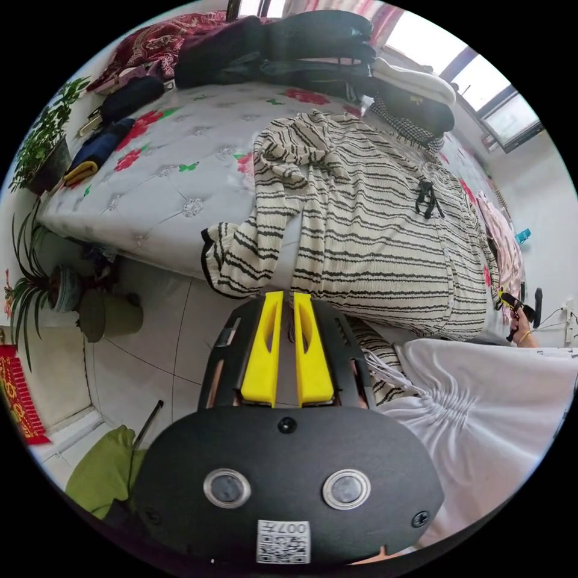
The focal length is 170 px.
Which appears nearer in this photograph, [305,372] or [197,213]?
[305,372]

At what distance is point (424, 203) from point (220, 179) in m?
0.374

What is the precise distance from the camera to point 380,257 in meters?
0.213

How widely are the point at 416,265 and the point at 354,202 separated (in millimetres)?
139

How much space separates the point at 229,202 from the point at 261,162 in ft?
0.283

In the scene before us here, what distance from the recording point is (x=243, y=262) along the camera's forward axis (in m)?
0.211

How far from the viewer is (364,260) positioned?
213 mm

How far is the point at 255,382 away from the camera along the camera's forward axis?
0.065 meters

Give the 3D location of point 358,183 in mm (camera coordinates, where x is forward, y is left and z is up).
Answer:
(227, -109, 177)

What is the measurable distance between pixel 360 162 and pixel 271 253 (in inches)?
9.39

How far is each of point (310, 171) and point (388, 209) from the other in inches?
5.50

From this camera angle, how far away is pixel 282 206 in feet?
0.669

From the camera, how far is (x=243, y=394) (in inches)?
2.39

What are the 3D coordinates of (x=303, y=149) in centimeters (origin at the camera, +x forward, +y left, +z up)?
(23.0, -2.3, 25.0)

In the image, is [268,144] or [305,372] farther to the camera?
[268,144]

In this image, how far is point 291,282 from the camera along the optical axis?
0.235 meters

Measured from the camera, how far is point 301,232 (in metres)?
0.210

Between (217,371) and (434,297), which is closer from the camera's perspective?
(217,371)

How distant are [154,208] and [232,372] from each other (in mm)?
291

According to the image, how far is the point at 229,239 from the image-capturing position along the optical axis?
0.197m

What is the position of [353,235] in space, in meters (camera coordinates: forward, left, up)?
(0.214, -0.085, 0.079)
